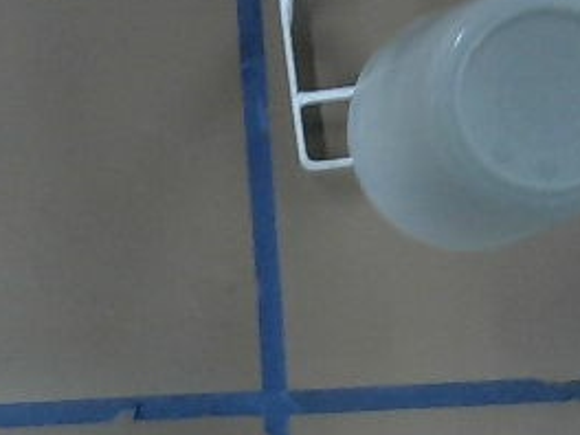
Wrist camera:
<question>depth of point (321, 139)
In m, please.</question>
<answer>0.409 metres</answer>
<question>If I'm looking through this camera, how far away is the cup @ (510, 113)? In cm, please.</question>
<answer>25.8 centimetres</answer>
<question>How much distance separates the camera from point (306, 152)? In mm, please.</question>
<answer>409 millimetres</answer>
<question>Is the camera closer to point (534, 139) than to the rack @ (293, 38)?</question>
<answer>yes</answer>
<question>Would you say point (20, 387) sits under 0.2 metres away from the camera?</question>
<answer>no</answer>
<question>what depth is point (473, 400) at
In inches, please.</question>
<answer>15.9 inches</answer>
